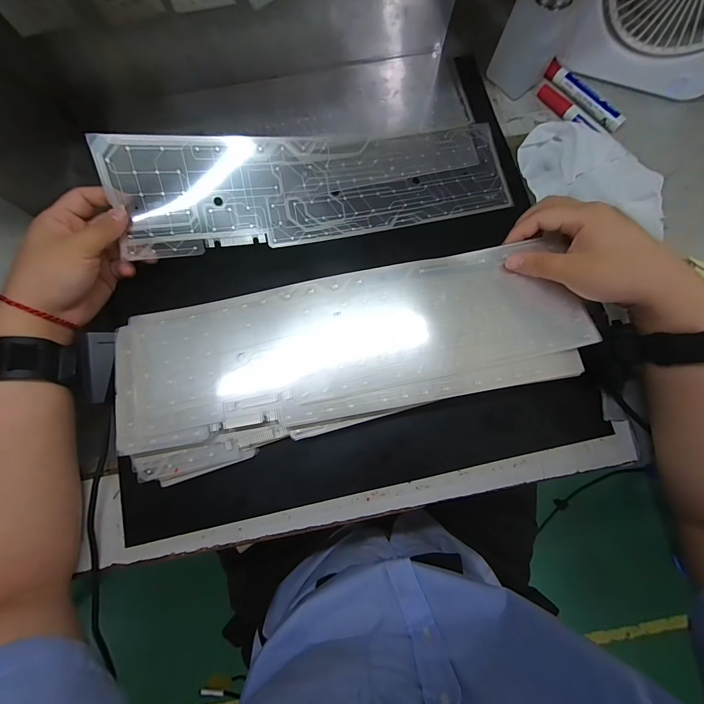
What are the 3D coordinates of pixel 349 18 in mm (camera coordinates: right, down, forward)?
(-2, -369, 358)

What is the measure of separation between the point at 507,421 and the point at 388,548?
24.2 centimetres

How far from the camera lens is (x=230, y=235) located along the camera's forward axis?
341 mm

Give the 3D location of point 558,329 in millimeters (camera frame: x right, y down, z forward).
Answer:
(191, -21, 299)

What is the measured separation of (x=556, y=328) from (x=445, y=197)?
189 millimetres

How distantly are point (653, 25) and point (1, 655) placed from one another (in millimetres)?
775

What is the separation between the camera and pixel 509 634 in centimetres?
28.7

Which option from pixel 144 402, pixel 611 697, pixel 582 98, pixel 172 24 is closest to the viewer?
pixel 611 697

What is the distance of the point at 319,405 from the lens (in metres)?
0.286

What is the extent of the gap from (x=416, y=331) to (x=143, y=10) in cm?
41.1

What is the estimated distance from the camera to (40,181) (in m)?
0.342

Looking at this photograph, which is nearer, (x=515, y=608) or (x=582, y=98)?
(x=515, y=608)

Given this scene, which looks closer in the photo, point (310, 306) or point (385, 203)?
point (310, 306)

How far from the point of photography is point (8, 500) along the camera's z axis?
244 millimetres

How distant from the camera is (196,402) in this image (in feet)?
0.948

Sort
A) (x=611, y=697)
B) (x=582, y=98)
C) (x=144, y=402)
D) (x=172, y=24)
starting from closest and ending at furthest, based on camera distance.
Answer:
(x=611, y=697) → (x=144, y=402) → (x=172, y=24) → (x=582, y=98)

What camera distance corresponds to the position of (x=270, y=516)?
12.02 inches

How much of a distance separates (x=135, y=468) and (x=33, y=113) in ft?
1.251

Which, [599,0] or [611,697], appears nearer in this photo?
[611,697]

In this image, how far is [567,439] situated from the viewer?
32.0cm

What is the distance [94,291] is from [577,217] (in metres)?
0.448

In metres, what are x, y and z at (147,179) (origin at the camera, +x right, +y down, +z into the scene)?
(-0.198, -0.167, 0.313)

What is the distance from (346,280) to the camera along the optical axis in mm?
302
